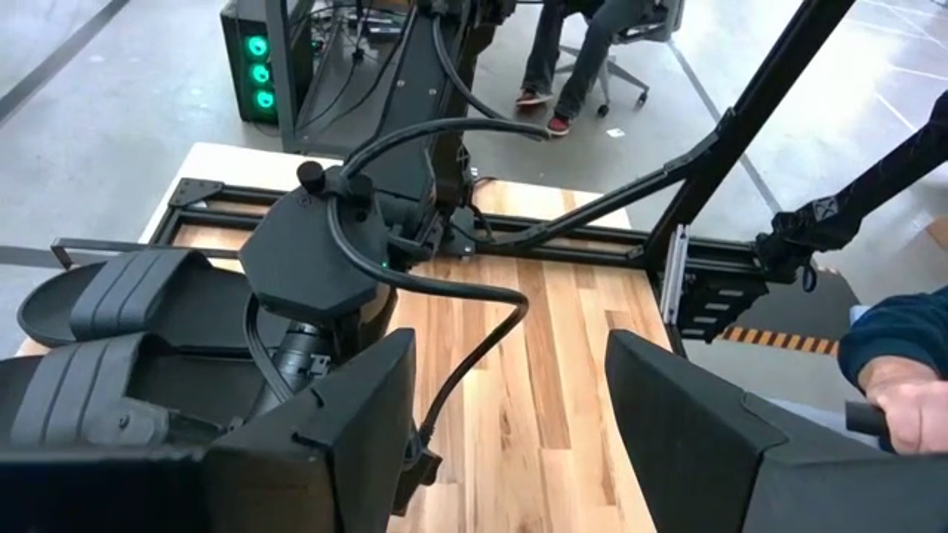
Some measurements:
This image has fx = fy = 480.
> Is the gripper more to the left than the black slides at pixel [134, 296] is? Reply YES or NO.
NO
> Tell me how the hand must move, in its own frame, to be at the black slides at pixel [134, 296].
11.2 inches left, 3.7 inches down, 9.9 inches forward
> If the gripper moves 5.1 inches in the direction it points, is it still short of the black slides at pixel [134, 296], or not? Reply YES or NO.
YES
